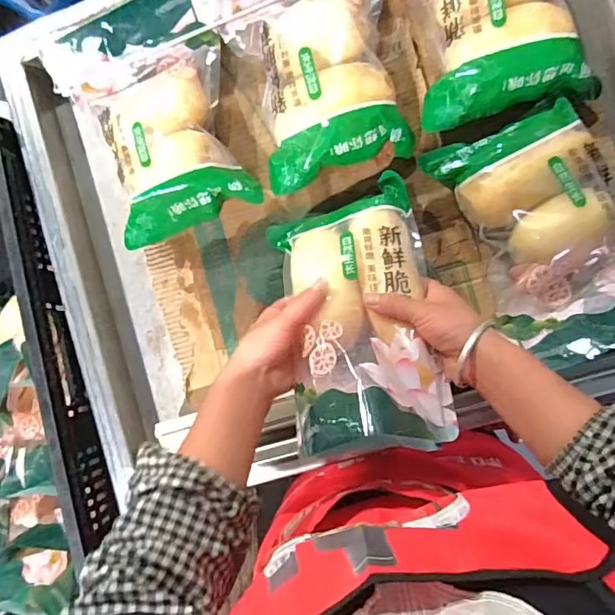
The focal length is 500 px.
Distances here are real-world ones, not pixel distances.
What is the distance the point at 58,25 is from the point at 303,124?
34.3 centimetres

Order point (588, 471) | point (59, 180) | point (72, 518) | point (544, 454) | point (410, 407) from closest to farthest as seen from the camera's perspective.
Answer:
point (588, 471) < point (544, 454) < point (410, 407) < point (72, 518) < point (59, 180)

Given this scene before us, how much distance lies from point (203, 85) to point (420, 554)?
54.1 centimetres

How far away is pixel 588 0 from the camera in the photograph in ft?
1.862

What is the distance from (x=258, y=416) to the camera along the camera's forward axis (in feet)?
1.460

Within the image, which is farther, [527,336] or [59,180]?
[59,180]

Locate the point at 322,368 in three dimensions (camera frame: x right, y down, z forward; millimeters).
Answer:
(13, 55, 444)

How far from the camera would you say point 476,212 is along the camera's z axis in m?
0.517

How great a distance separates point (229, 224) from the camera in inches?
23.83

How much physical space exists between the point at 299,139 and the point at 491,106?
0.201 meters

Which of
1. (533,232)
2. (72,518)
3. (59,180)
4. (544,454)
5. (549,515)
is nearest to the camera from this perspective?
(549,515)

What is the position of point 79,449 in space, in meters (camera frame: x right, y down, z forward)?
(-0.288, 0.179, 0.618)

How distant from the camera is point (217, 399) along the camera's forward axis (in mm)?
436

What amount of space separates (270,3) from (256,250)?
267mm

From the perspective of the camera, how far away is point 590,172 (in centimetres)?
48.6

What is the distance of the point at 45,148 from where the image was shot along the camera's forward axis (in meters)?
0.609

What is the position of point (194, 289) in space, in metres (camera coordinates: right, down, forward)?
(-0.139, -0.021, 0.614)

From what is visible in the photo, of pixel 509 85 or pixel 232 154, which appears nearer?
pixel 509 85

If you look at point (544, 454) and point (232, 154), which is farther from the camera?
point (232, 154)

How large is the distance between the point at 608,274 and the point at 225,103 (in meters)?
0.466

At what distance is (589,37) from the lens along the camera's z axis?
57.5 cm

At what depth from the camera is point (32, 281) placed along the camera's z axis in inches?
23.11

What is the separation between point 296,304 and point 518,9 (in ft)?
1.178
